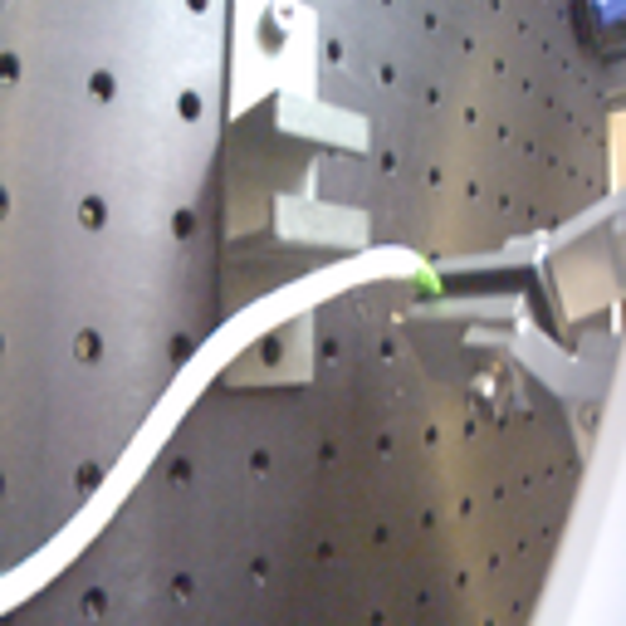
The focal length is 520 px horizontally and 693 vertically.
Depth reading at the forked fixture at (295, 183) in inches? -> ~5.6 inches
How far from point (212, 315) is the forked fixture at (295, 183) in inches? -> ~1.4 inches
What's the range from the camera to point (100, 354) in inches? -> ~4.5 inches
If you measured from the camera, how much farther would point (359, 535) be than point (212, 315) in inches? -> ~1.2 inches
